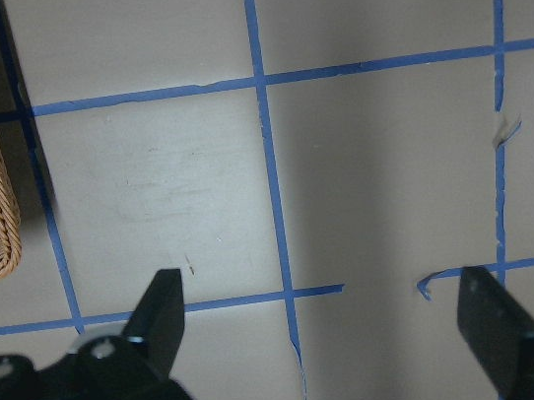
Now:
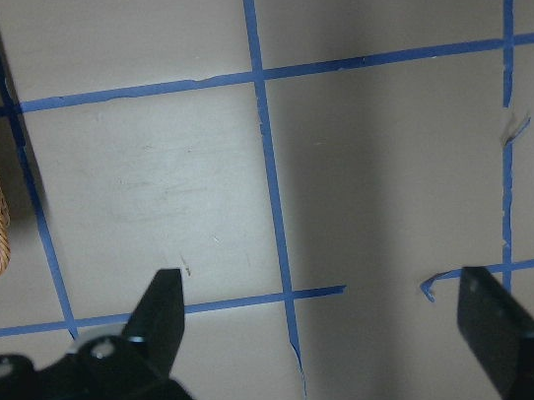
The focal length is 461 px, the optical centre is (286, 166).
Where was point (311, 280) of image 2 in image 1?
[311, 279]
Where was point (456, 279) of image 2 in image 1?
[454, 278]
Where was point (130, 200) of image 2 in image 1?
[136, 200]
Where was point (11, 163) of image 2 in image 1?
[22, 164]
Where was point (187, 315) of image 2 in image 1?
[190, 314]
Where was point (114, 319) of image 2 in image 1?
[119, 317]
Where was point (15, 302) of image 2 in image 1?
[24, 300]
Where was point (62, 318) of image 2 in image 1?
[69, 316]
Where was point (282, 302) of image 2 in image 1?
[282, 301]
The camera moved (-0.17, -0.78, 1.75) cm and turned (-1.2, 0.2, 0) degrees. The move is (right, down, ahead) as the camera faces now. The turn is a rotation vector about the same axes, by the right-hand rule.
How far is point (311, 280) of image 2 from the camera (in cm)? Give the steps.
Same point in image 1: (311, 279)
Lens distortion: small
Without the rotation = (311, 279) rotated by (1.2, -0.2, 0) degrees = (309, 269)
Shift in y = 269 - 280 = -11 px
Pixels from centre = 269 - 166 = 103 px
Depth = (focal length * move down - pixels from centre * move ahead) / shift = (461 * (-0.78) - 103 * 1.75) / (-11) = (-359.58 - 180.25) / (-11) = -539.83 / (-11) = 49.1 cm
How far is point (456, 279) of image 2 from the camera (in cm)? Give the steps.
Same point in image 1: (454, 278)
Lens distortion: small
Without the rotation = (454, 278) rotated by (1.2, -0.2, 0) degrees = (451, 268)
Shift in y = 268 - 279 = -11 px
Pixels from centre = 268 - 166 = 102 px
Depth = (focal length * move down - pixels from centre * move ahead) / shift = (461 * (-0.78) - 102 * 1.75) / (-11) = (-359.58 - 178.5) / (-11) = -538.08 / (-11) = 48.9 cm
